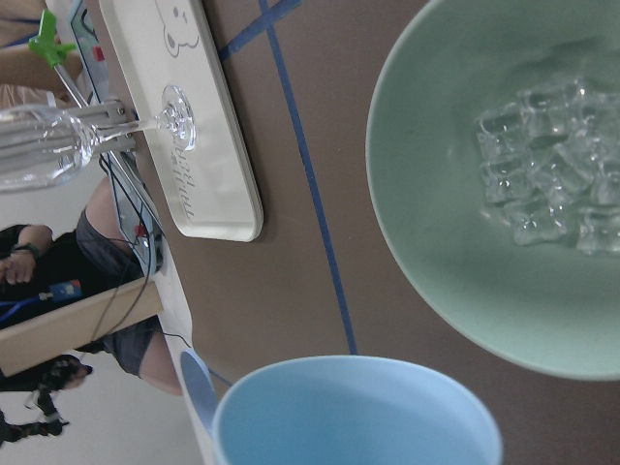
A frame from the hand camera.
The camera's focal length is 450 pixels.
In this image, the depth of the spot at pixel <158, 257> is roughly 109.3 cm.
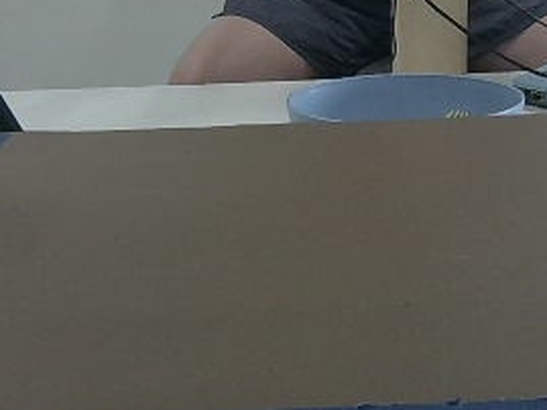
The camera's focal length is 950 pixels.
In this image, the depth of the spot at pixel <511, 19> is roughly 148.3 cm.
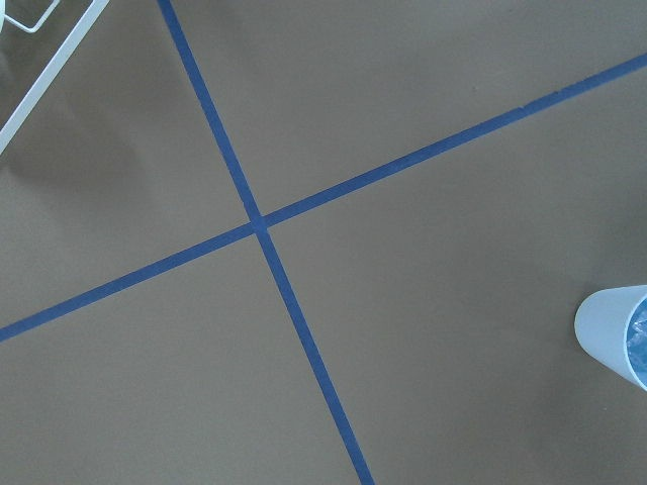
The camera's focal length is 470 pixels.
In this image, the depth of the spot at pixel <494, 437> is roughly 37.4 cm.
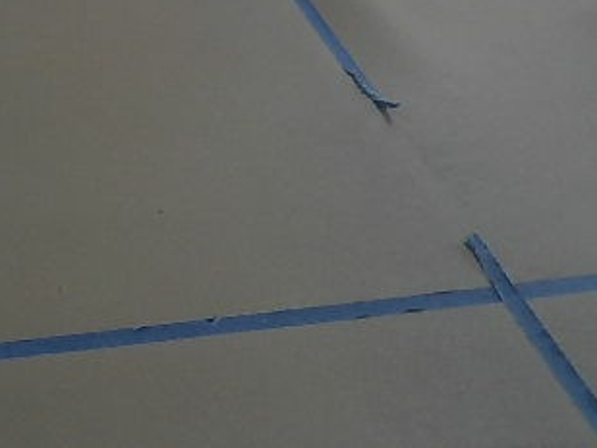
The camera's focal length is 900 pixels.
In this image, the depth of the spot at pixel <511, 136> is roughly 52.4 cm.
